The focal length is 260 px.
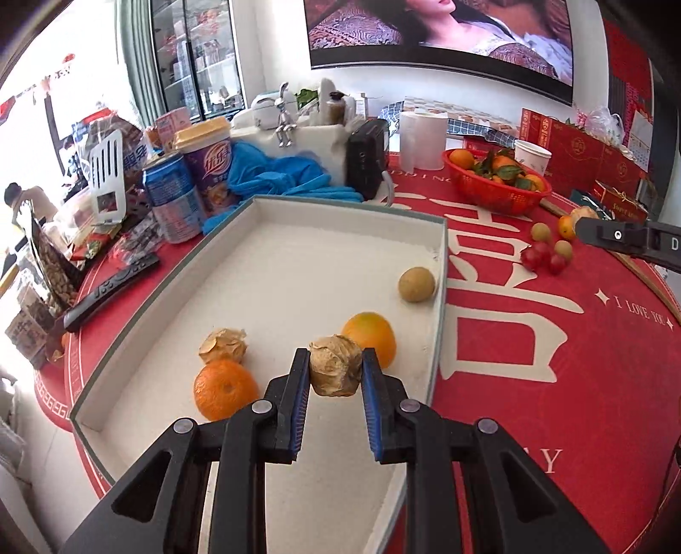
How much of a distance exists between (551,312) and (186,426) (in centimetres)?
25.6

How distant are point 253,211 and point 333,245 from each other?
3.90 inches

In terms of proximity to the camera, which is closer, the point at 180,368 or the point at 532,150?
the point at 180,368

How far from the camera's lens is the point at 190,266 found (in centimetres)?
20.2

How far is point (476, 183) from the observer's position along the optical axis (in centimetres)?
25.9

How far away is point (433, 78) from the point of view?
1195 millimetres

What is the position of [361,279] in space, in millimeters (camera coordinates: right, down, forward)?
(22, -9, 209)

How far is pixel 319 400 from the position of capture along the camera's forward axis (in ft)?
0.461

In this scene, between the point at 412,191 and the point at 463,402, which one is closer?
the point at 463,402

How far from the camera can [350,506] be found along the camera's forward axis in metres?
0.097

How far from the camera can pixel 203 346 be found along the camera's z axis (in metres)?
0.143

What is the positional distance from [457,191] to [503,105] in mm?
1664

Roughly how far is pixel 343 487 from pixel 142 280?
286mm

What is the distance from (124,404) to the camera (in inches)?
5.35

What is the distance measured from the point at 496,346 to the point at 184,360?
8.75 inches

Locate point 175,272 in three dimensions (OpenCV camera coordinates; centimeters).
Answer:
(-13.1, -1.6, 18.8)

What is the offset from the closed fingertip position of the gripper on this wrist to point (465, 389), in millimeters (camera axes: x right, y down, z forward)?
(81, 26, 8)

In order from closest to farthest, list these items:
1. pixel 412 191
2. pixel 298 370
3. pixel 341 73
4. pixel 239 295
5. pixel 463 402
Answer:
pixel 298 370
pixel 463 402
pixel 239 295
pixel 412 191
pixel 341 73

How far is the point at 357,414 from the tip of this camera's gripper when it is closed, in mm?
36

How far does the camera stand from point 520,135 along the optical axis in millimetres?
1017

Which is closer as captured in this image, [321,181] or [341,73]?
[321,181]

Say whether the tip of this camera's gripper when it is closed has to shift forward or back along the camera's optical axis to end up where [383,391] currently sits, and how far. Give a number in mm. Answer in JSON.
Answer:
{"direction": "back", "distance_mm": 45}

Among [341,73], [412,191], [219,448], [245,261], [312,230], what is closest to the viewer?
[219,448]

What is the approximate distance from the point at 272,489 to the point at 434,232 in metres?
0.229

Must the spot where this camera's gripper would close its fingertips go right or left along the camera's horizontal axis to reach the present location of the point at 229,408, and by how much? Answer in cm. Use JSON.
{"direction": "left", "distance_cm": 5.1}

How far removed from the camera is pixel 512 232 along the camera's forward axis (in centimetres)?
25.0

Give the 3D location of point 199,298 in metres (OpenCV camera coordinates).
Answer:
(-0.116, 0.007, 0.206)
